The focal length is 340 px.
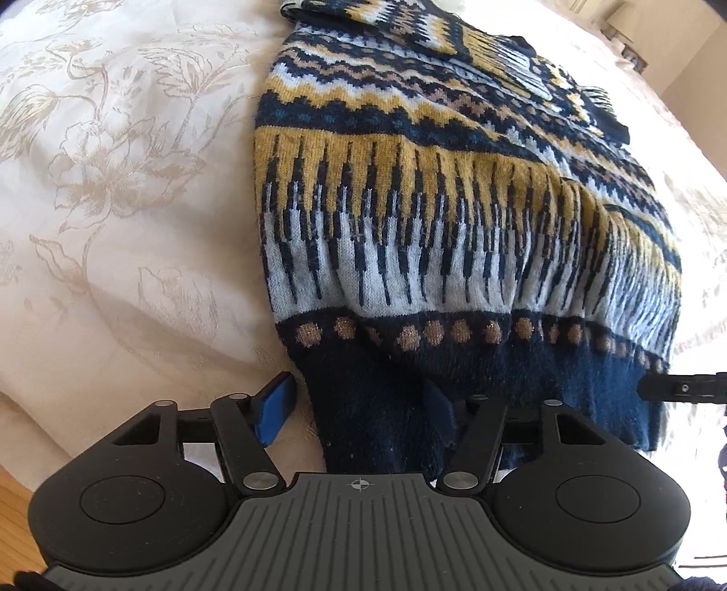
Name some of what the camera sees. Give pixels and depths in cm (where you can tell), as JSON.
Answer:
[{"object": "wooden floor", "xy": [14, 500]}, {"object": "cream bedspread", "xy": [113, 204], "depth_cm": 13.1}, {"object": "knitted sweater", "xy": [454, 227], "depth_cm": 15.6}]

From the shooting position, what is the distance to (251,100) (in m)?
0.14

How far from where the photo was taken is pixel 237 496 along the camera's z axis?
0.190ft

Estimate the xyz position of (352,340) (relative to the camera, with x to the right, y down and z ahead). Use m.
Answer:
(-0.003, 0.016, 0.146)

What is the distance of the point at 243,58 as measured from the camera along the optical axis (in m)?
0.16

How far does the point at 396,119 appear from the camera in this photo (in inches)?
6.03

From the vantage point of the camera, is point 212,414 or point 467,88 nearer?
point 212,414

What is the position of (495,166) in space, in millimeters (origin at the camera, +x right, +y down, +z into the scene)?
(75, -76, 164)

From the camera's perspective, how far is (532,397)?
16.6cm

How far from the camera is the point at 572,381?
0.18 m

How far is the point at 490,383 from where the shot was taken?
0.16 metres

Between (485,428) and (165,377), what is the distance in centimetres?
12.4

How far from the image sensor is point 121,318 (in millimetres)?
124

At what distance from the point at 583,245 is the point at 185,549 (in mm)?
232

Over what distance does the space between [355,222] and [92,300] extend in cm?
12.9

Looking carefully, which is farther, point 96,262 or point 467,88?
point 467,88

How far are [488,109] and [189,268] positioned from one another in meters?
0.21

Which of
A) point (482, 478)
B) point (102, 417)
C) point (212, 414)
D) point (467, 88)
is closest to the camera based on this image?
point (482, 478)
